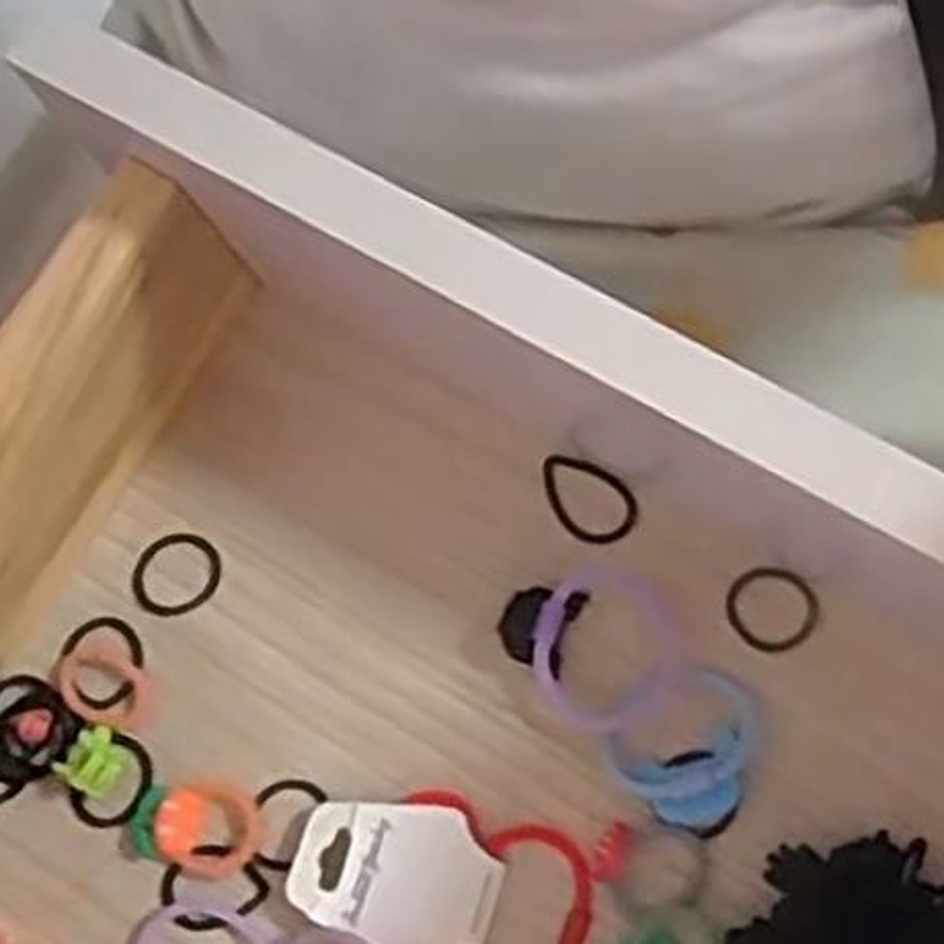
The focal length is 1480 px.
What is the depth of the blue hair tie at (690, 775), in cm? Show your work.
Opposite edges: (636, 799), (753, 699)
Physical span ≈ 3.5 cm
Span in pixels = √((753 − 636)² + (799 − 699)²) = 154 px
Distance = focal length × physical span / span in pixels = 1480 × 3.5 / 154 = 33.6 cm
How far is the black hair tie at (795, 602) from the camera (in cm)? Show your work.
Opposite edges: (723, 609), (822, 609)
Physical span ≈ 2.3 cm
Span in pixels = 822 − 723 = 99 px
Distance = focal length × physical span / span in pixels = 1480 × 2.3 / 99 = 34.4 cm
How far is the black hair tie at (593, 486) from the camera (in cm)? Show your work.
Opposite edges: (545, 499), (637, 499)
Physical span ≈ 2.2 cm
Span in pixels = 637 − 545 = 92 px
Distance = focal length × physical span / span in pixels = 1480 × 2.2 / 92 = 35.4 cm
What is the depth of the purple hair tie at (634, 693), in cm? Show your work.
Opposite edges: (554, 586), (652, 710)
Physical span ≈ 3.7 cm
Span in pixels = √((652 − 554)² + (710 − 586)²) = 158 px
Distance = focal length × physical span / span in pixels = 1480 × 3.7 / 158 = 34.7 cm
